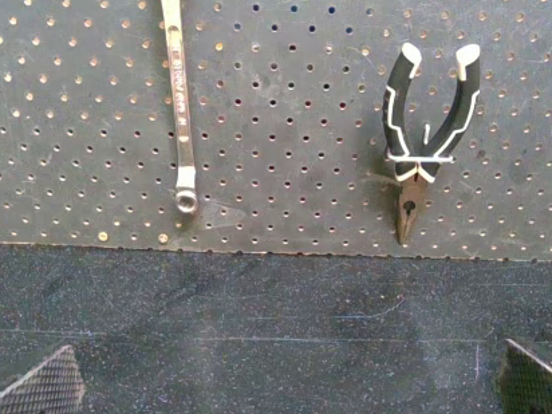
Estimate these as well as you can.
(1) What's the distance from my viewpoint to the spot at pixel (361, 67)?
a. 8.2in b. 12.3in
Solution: b. 12.3in
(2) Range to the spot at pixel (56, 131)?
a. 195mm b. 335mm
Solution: b. 335mm
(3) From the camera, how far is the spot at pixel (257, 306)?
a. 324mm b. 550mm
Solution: a. 324mm
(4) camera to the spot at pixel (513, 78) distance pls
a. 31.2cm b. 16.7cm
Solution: a. 31.2cm
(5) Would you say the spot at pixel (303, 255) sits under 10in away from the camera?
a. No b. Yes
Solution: a. No
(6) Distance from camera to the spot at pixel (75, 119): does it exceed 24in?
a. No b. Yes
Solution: a. No
